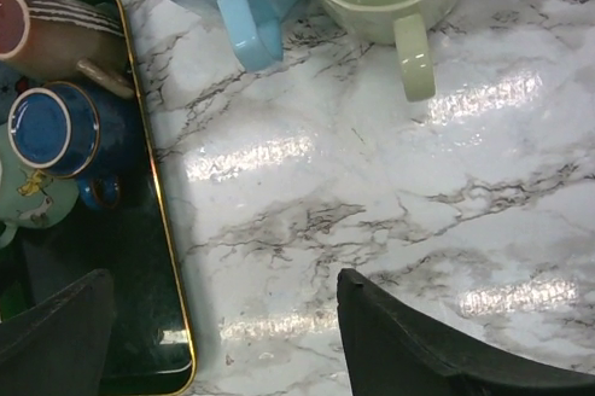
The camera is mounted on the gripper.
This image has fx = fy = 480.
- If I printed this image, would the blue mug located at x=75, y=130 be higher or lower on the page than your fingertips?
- In the image, the blue mug located at x=75, y=130 appears higher than the fingertips.
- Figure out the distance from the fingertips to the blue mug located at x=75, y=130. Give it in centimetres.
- Measured at the fingertips, my distance to the blue mug located at x=75, y=130 is 18.7 cm.
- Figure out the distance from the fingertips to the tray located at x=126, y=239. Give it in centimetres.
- Measured at the fingertips, my distance to the tray located at x=126, y=239 is 24.8 cm.
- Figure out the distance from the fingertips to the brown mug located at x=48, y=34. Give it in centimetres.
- Measured at the fingertips, my distance to the brown mug located at x=48, y=34 is 22.7 cm.
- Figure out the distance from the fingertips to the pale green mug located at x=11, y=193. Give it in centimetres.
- Measured at the fingertips, my distance to the pale green mug located at x=11, y=193 is 25.7 cm.
